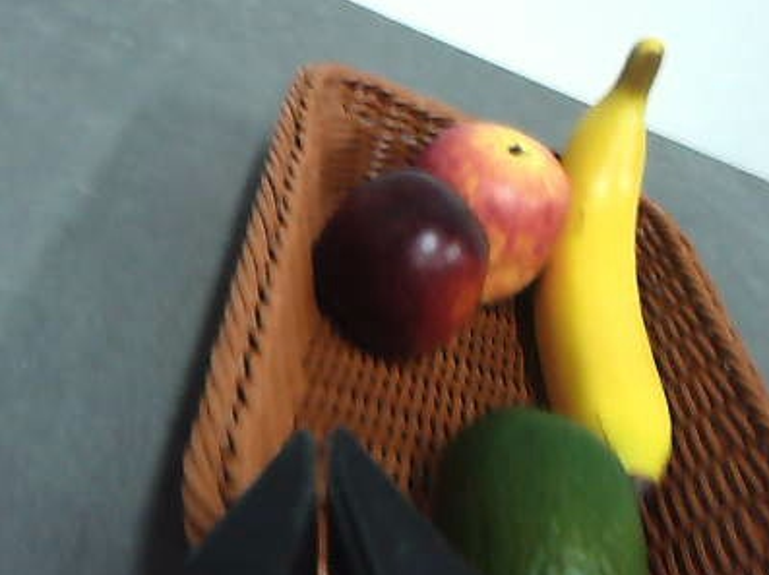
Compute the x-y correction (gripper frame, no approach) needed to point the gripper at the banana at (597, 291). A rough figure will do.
You'd move 11 centimetres right and 7 centimetres down.
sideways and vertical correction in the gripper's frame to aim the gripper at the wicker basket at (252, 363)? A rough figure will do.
Shift 2 centimetres left and 3 centimetres down.
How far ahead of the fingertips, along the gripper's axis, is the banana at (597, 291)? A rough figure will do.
About 22 centimetres, forward only.
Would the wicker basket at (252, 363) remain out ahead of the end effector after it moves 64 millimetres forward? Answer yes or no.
yes
